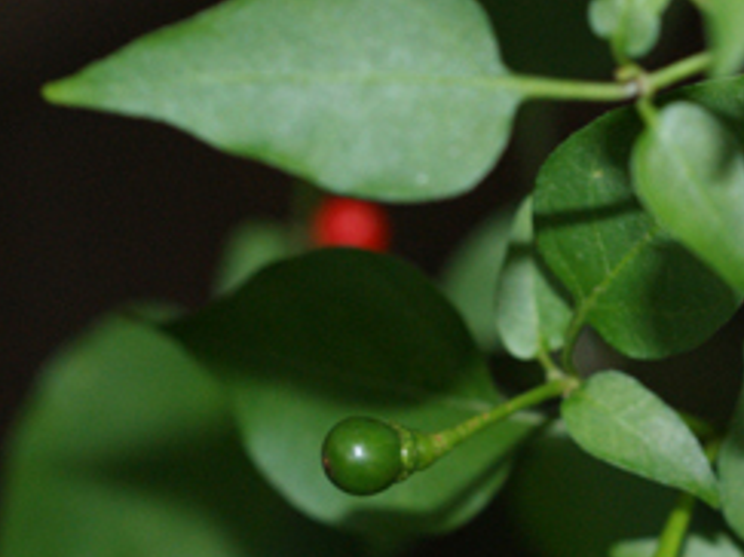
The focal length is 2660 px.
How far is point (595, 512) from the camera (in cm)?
22.1
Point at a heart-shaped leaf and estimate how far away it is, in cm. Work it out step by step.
Position in the image: (326, 84)
Opposite edges: (44, 90), (515, 96)
Span in the image = sqrt((515 - 44)**2 + (96 - 90)**2) = 471 px
Real span ~ 2.8 cm
Distance = focal length * real span / span in the image = 2660 * 2.8 / 471 = 15.8 cm
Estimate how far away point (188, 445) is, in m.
0.233
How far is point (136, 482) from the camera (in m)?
0.234
